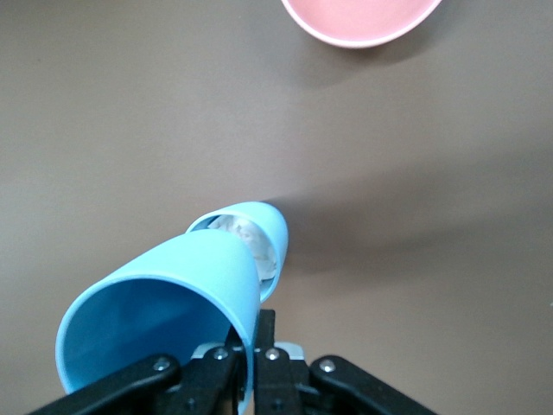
Please determine whether point x=324, y=73 is closer to the camera than point x=189, y=391.
[1] Yes
[2] No
2
Please determine whether point x=407, y=160 is closer to the camera than point x=148, y=155.
[1] No
[2] Yes
2
Please determine whether point x=435, y=367 is closer to the camera than point x=260, y=341.
[1] No
[2] Yes
1
Estimate the true distance between point x=189, y=391 and point x=260, y=341.
[1] 2.0 centimeters
[2] 2.9 centimeters
[3] 5.9 centimeters
[4] 4.1 centimeters
4
Check whether the distance from the camera to point x=243, y=202 is below 15 centimeters.
[1] Yes
[2] No
2
